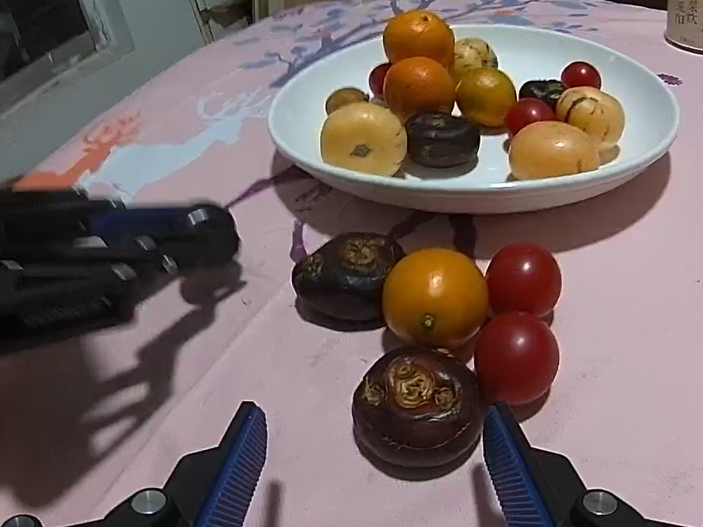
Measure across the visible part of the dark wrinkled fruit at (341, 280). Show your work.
Physical span ≈ 3.9 cm
Edge pixels: (329, 319), (358, 232)
Apparent span = √((358 − 329)² + (319 − 232)²) = 92 px
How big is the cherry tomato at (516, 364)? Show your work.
Physical span ≈ 3.0 cm
Edge pixels: (516, 311), (516, 404)
Apparent span = 404 − 311 = 93 px
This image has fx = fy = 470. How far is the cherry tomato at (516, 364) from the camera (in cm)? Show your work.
Depth = focal length × physical span / apparent span = 470 × 3.0 / 93 = 15.2 cm
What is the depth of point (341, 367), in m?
0.175
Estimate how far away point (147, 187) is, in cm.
30.6
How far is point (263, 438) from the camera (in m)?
0.118
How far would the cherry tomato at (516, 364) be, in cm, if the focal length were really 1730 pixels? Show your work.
Depth = focal length × physical span / apparent span = 1730 × 3.0 / 93 = 55.8 cm
